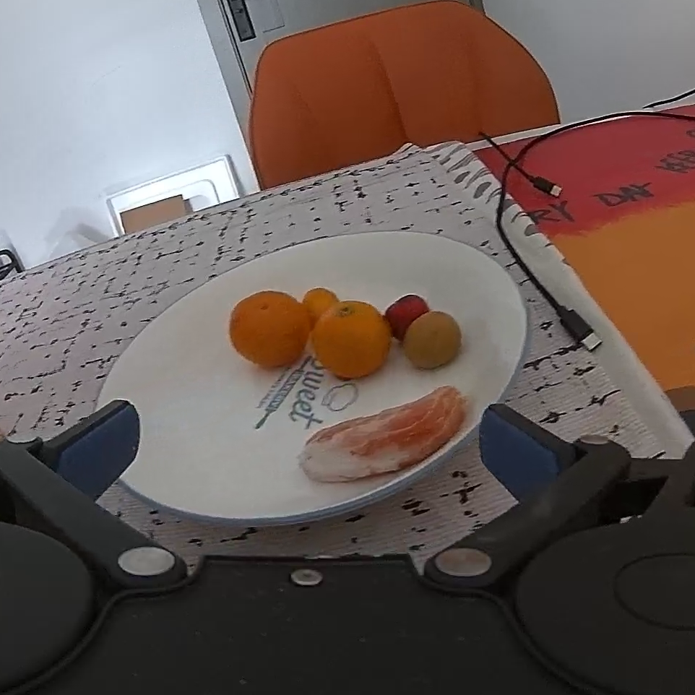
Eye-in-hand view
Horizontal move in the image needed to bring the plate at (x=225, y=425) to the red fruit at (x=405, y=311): right.
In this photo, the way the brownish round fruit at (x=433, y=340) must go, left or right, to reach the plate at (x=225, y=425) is left.
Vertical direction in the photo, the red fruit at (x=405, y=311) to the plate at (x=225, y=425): down.
